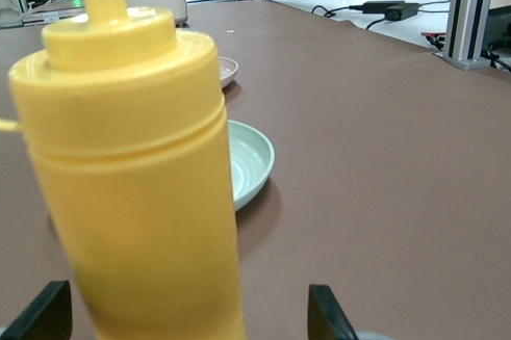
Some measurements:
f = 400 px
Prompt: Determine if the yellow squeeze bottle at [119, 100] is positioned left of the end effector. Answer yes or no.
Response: yes

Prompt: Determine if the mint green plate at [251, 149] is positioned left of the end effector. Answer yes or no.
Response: no

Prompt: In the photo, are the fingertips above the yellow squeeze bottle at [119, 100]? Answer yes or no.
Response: no

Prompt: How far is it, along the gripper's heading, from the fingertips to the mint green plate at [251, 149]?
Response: 230 millimetres

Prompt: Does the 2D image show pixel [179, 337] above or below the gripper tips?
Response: below

